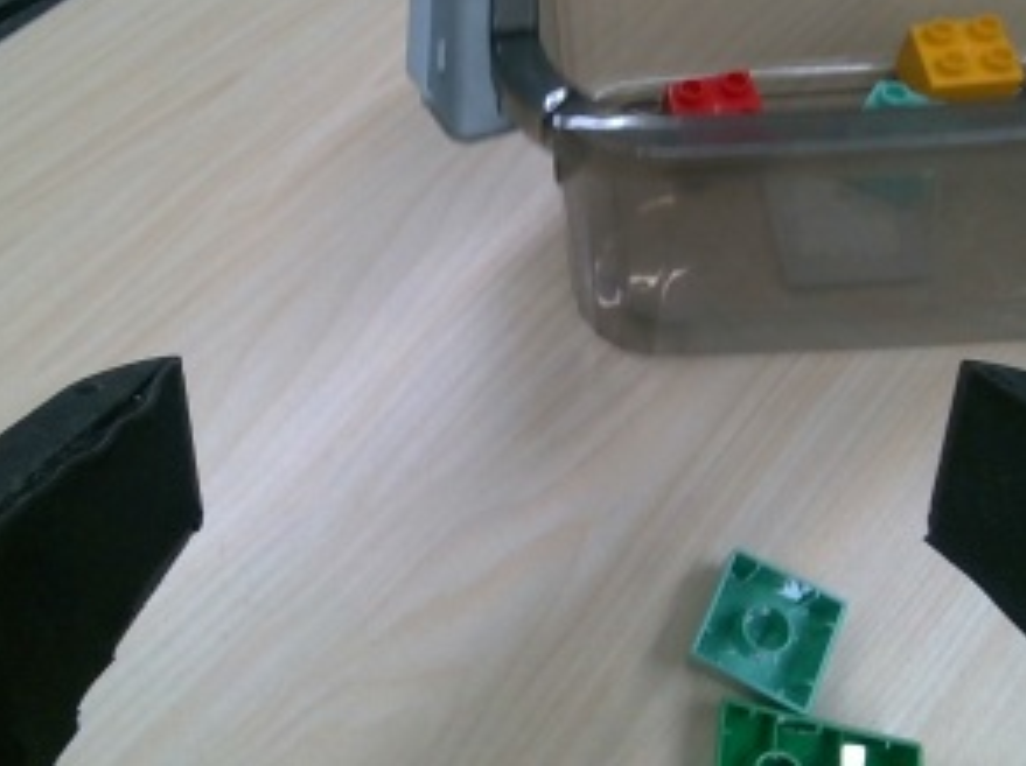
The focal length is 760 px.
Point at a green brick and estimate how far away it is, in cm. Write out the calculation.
Pixel: (775, 617)
Opposite edges: (745, 683), (794, 579)
Size in pixels = √((794 - 745)² + (683 - 579)²) = 115 px
Actual size ≈ 3.1 cm
Depth = focal length · actual size / size in pixels = 760 · 3.1 / 115 = 20.5 cm
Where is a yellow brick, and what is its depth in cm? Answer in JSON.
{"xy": [961, 57], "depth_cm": 27.7}
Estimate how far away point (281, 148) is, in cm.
32.0
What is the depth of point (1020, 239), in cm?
18.1
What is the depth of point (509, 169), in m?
0.304
